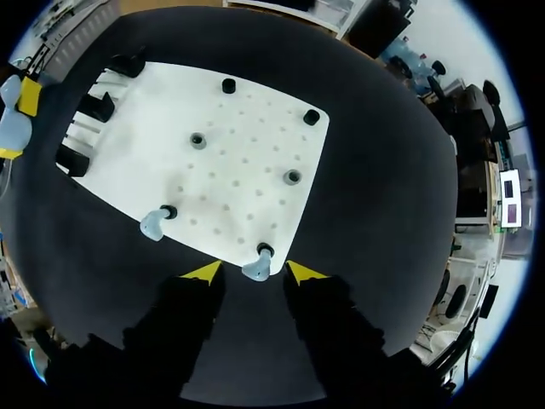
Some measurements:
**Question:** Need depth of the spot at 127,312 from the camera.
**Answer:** 12.2 cm

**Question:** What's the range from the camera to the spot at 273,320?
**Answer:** 14.4 cm

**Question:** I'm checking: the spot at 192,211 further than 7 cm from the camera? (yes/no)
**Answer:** Yes

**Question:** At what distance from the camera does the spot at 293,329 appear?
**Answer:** 14.6 cm

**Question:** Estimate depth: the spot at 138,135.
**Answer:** 13.1 cm

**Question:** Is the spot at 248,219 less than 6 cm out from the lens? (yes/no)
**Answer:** No

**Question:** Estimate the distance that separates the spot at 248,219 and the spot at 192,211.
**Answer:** 4.5 cm

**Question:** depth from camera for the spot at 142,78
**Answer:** 13.3 cm

